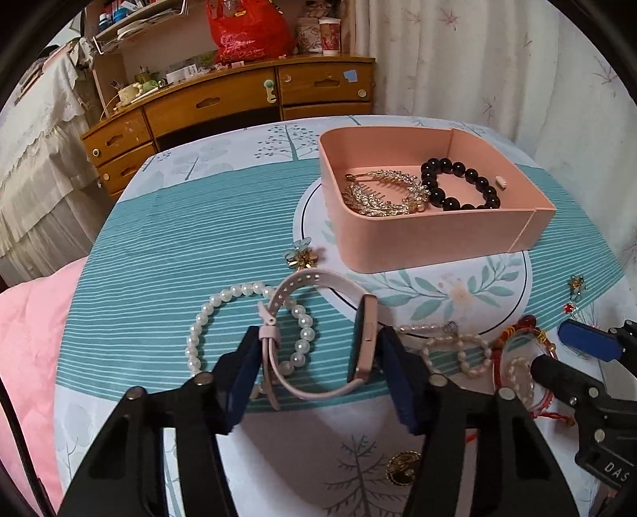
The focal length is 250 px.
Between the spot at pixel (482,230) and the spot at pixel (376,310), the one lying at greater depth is the spot at pixel (482,230).
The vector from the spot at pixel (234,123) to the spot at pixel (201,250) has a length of seventy-nine centimetres.
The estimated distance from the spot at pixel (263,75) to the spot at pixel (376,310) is eighty-five centimetres.
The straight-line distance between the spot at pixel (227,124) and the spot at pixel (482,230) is eighty-nine centimetres.
